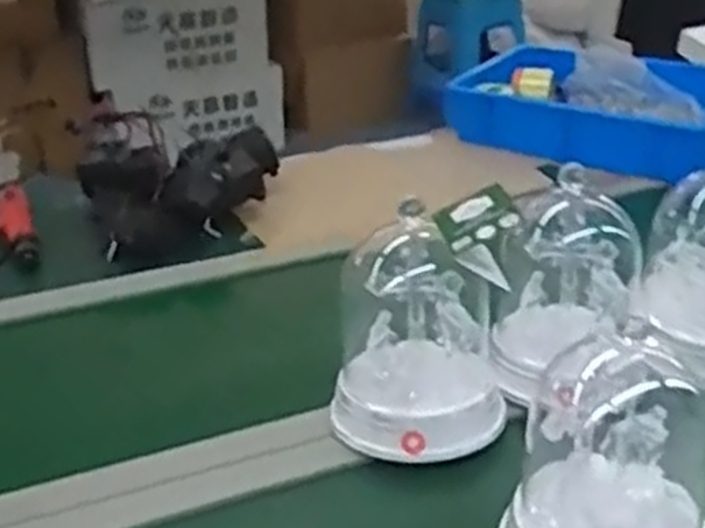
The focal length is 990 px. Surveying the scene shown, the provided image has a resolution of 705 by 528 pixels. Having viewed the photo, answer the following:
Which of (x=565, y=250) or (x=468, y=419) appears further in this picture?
(x=565, y=250)

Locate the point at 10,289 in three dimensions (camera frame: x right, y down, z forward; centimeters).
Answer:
(-40.8, 3.1, 117.6)

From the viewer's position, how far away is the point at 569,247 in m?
0.937

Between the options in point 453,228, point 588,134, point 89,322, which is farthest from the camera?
point 588,134

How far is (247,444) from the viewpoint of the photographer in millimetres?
870

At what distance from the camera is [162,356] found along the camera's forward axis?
4.026ft

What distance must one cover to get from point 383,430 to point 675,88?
0.911 meters

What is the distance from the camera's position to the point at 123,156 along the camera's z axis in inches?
48.66

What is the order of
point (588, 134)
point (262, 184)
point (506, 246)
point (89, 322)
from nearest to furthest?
point (506, 246) → point (89, 322) → point (262, 184) → point (588, 134)

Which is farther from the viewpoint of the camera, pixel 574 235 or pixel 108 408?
pixel 108 408

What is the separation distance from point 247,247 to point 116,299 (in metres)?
0.183

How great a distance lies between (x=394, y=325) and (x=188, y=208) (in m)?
0.442

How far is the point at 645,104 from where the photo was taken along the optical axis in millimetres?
1541

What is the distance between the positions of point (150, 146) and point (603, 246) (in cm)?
62.8

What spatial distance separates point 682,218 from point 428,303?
275 millimetres

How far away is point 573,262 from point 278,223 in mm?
463

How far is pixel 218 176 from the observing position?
1243 mm

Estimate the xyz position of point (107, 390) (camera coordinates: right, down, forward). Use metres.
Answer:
(-0.304, 0.157, 1.226)

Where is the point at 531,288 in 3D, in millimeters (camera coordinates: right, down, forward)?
(172, 24, 953)

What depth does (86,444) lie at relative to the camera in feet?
4.124

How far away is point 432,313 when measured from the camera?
886mm

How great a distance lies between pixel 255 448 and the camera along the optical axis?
34.02 inches

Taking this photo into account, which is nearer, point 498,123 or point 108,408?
point 108,408
